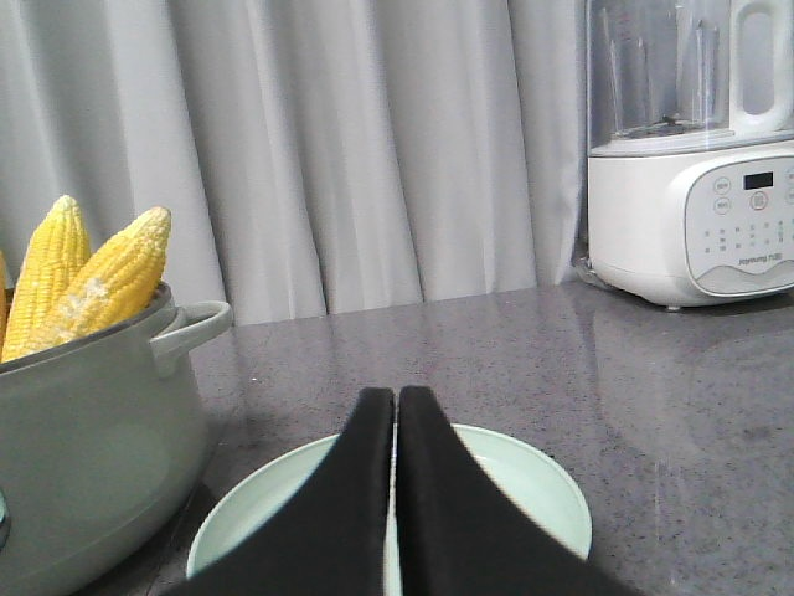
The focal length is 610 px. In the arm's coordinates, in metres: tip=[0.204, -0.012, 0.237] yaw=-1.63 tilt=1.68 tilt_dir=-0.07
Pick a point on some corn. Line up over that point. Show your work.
Corn: at (58, 251)
Going straight down, the gripper lands: below the image
Offset right in the image ≈ -0.230 m
Offset up in the image ≈ 0.321 m
Image right, in the arm's axes = (cos(yaw), sin(yaw)) = (cos(-1.63), sin(-1.63)) = (-0.059, -0.998)
Image up, in the arm's axes = (-sin(yaw), cos(yaw)) = (0.998, -0.059)
Move = offset right × image right + offset up × image up = -0.230 × (-0.059, -0.998) + 0.321 × (0.998, -0.059) = (0.334, 0.211) m
New position = tip + move = (0.204, -0.012) + (0.334, 0.211) = (0.538, 0.199) m
Length of the move = √(0.334² + 0.211²) = 0.395 m
Lined up before the move (within 0.02 m)? 0.395 ≥ 0.02, so no
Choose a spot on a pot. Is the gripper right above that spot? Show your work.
Pot: at (103, 425)
Going straight down, the gripper lands: below the image
Offset right in the image ≈ -0.150 m
Offset up in the image ≈ 0.176 m
Image right, in the arm's axes = (cos(yaw), sin(yaw)) = (cos(-1.63), sin(-1.63)) = (-0.059, -0.998)
Image up, in the arm's axes = (-sin(yaw), cos(yaw)) = (0.998, -0.059)
Move = offset right × image right + offset up × image up = -0.150 × (-0.059, -0.998) + 0.176 × (0.998, -0.059) = (0.184, 0.139) m
New position = tip + move = (0.204, -0.012) + (0.184, 0.139) = (0.388, 0.127) m
Length of the move = √(0.184² + 0.139²) = 0.231 m
Lined up (within 0.02 m)? 0.231 ≥ 0.02, so no
